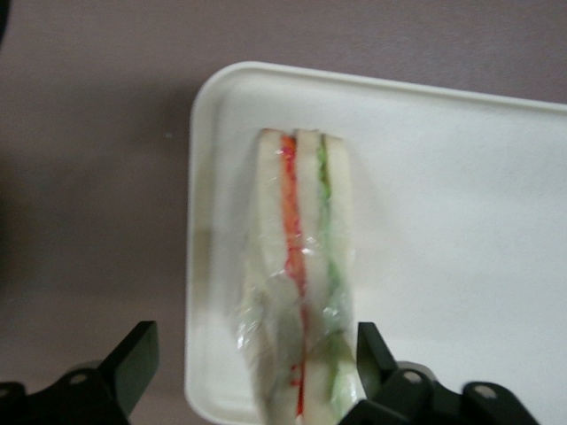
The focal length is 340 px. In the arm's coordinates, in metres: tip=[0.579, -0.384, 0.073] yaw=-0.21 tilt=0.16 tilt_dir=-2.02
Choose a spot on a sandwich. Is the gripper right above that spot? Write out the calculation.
Sandwich: at (301, 266)
Spot straight below the gripper: (260, 327)
Error right in the picture ≈ 0.019 m
Error up in the picture ≈ 0.029 m
Picture right, in the arm's axes = (cos(yaw), sin(yaw)) = (cos(-0.21), sin(-0.21)) = (0.978, -0.208)
Picture up, in the arm's axes = (-sin(yaw), cos(yaw)) = (0.208, 0.978)
Move = error right * picture right + error up * picture up = 0.019 * (0.978, -0.208) + 0.029 * (0.208, 0.978) = (0.025, 0.024) m
Target = tip + move = (0.579, -0.384) + (0.025, 0.024) = (0.604, -0.360) m
Length of the move = sqrt(0.025^2 + 0.024^2) = 0.035 m
Lined up (within 0.02 m)? 0.035 >= 0.02, so no
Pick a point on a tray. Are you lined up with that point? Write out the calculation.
Tray: at (442, 178)
Spot straight below the gripper: (260, 327)
Error right in the picture ≈ 0.106 m
Error up in the picture ≈ 0.056 m
Picture right, in the arm's axes = (cos(yaw), sin(yaw)) = (cos(-0.21), sin(-0.21)) = (0.978, -0.208)
Picture up, in the arm's axes = (-sin(yaw), cos(yaw)) = (0.208, 0.978)
Move = error right * picture right + error up * picture up = 0.106 * (0.978, -0.208) + 0.056 * (0.208, 0.978) = (0.115, 0.033) m
Target = tip + move = (0.579, -0.384) + (0.115, 0.033) = (0.694, -0.351) m
Length of the move = sqrt(0.115^2 + 0.033^2) = 0.120 m
Lined up (within 0.02 m)? 0.120 >= 0.02, so no
